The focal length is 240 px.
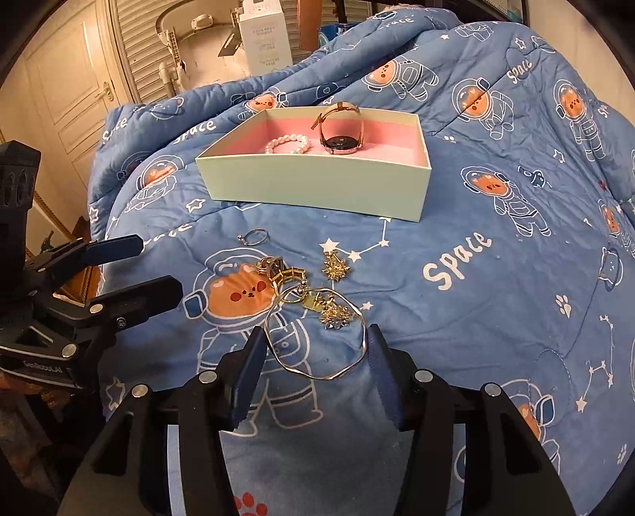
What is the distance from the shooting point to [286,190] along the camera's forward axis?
0.625 ft

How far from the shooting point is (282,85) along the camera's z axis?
1.002 ft

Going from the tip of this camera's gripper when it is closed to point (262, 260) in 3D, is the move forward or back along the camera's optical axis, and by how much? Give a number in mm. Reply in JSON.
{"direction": "forward", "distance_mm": 37}

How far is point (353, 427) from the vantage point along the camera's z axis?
0.096 m

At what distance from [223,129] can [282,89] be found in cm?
11.3

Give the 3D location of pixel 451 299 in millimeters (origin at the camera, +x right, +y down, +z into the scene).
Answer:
(83, 20, 134)

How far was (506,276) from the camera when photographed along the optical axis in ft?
0.448

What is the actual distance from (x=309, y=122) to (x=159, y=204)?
0.679 feet

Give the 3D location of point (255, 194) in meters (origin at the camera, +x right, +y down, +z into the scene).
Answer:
(-0.054, -0.065, 0.203)

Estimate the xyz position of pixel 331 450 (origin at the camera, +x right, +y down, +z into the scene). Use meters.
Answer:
(0.006, 0.085, 0.090)

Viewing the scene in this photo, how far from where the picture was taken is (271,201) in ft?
0.670

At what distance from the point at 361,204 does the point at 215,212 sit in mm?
134

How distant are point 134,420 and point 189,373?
0.071 metres

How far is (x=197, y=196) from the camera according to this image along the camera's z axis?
0.744 ft

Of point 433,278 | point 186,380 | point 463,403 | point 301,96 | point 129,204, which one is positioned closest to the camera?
point 463,403

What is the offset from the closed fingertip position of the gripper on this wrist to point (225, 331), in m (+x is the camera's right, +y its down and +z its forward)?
(-0.055, 0.001, 0.004)

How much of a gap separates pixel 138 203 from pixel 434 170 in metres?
0.343

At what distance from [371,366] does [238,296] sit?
91 mm

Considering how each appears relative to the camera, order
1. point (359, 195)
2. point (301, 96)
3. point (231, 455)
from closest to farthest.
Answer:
point (231, 455) → point (359, 195) → point (301, 96)

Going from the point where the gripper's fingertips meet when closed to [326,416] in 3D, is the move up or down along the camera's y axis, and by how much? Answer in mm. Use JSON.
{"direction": "down", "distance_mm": 34}

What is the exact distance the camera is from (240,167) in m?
0.182

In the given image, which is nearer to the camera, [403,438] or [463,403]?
[463,403]

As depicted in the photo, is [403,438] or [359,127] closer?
[403,438]

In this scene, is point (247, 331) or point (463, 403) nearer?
point (463, 403)

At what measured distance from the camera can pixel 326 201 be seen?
18.9 centimetres

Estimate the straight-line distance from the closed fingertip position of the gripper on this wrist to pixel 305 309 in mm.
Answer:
19

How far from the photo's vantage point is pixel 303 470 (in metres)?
0.083
